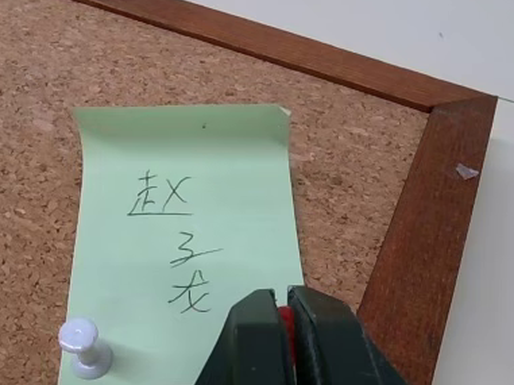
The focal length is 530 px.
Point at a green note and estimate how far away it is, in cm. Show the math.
Pixel: (188, 211)
Opposite edges: (76, 249), (297, 249)
Size in pixels = 297 − 76 = 221 px
True size ≈ 5.0 cm
Distance = focal length × true size ÷ size in pixels = 530 × 5.0 ÷ 221 = 12.0 cm
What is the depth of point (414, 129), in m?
0.155
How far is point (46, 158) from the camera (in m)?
0.134
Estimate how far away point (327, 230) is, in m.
0.127
